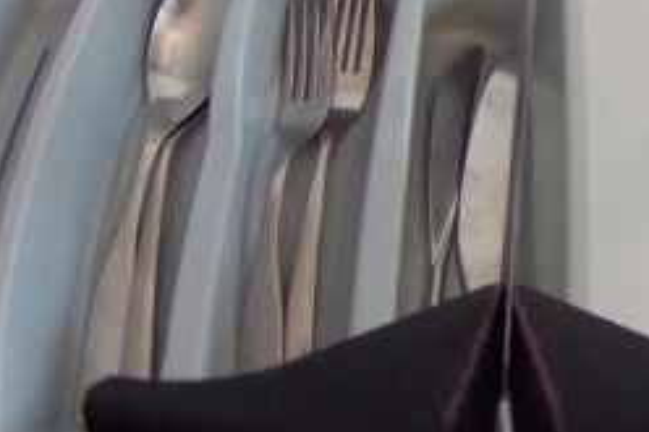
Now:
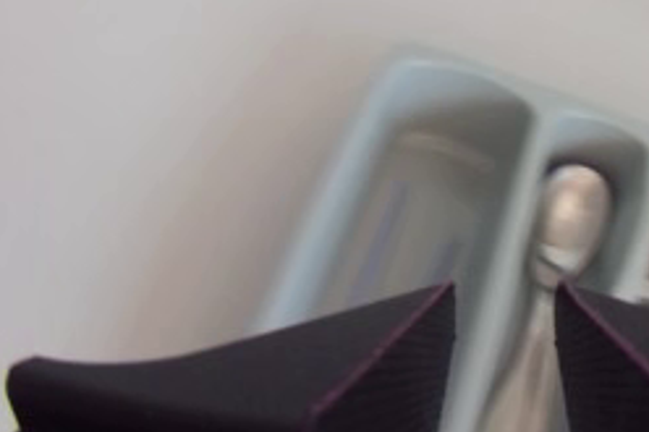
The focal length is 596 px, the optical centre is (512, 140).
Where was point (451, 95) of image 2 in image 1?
out of view
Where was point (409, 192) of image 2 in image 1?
[48, 54]
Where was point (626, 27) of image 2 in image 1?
out of view
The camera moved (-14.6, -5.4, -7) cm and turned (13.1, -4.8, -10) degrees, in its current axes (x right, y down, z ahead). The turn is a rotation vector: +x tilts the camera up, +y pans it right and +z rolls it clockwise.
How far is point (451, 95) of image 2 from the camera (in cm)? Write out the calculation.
In image 1: out of view, so can't triangulate
Depth by eye ~ 31.1 cm
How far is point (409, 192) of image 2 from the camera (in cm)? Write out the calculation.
In image 1: (48, 54)
Lens distortion: too large to triangulate
Depth by eye ~ 32.2 cm
